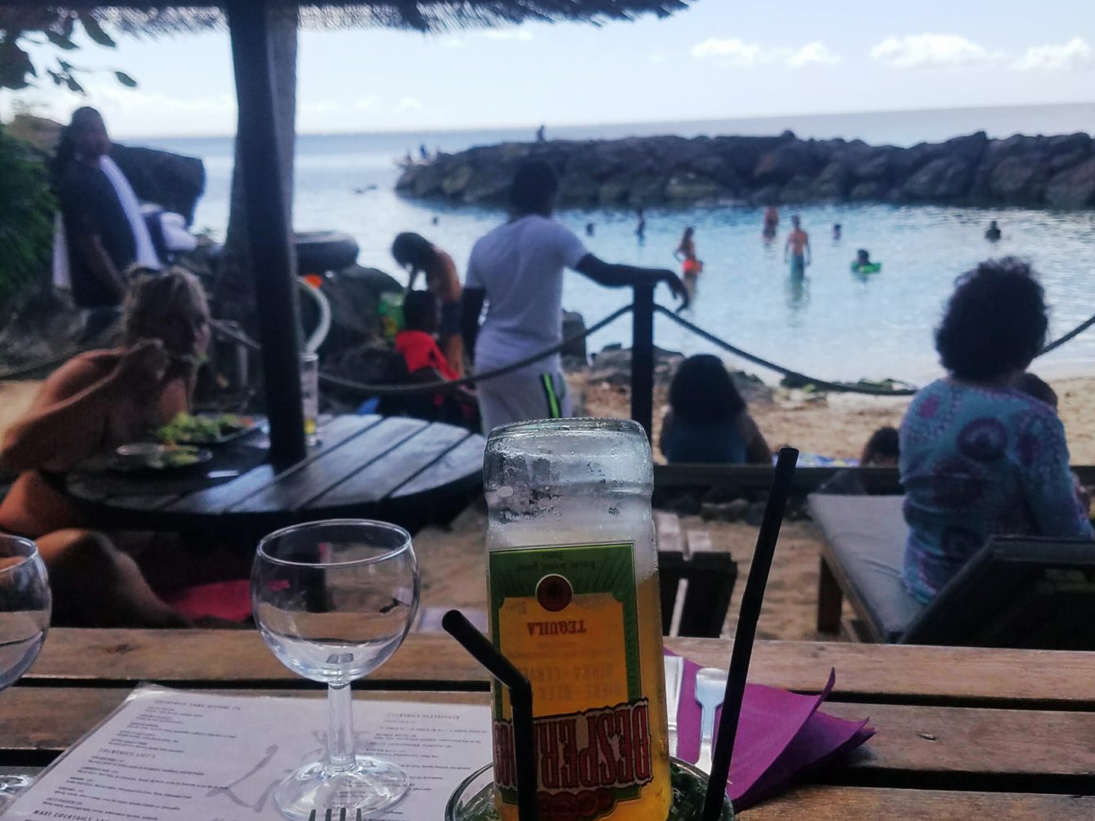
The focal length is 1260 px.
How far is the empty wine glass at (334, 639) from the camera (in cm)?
67.9
